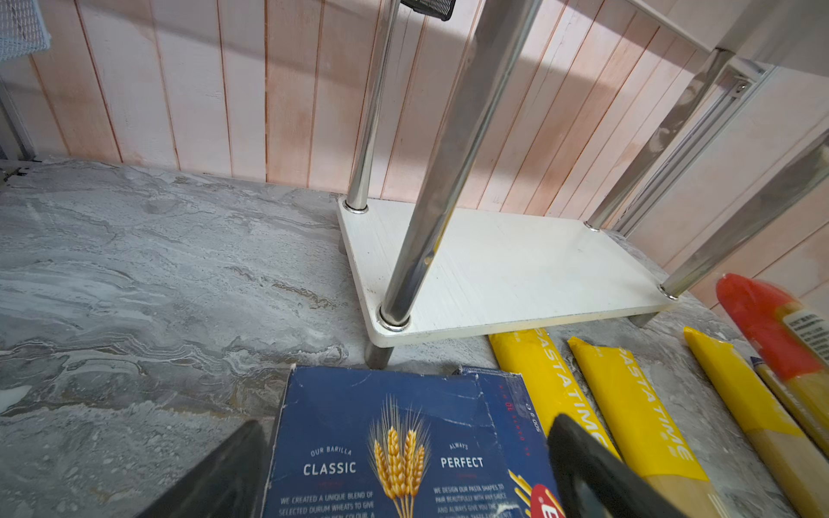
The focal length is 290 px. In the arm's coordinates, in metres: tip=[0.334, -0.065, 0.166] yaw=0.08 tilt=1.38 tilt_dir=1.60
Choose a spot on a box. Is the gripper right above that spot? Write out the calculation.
Box: pixel (381, 448)
Going straight down, the gripper lands at: (363, 506)
Offset right in the picture ~ 0.007 m
Offset up in the picture ~ 0.027 m
Picture right, in the arm's axes = (cos(yaw), sin(yaw)) = (cos(0.08), sin(0.08)) = (0.997, 0.080)
Picture up, in the arm's axes = (-sin(yaw), cos(yaw)) = (-0.080, 0.997)
Move = offset right * picture right + offset up * picture up = 0.007 * (0.997, 0.080) + 0.027 * (-0.080, 0.997) = (0.005, 0.027) m
New position = tip + move = (0.334, -0.065) + (0.005, 0.027) = (0.339, -0.038) m
Distance to move = sqrt(0.005**2 + 0.027**2) = 0.027 m
Lined up (within 0.02 m)? 0.027 >= 0.02, so no
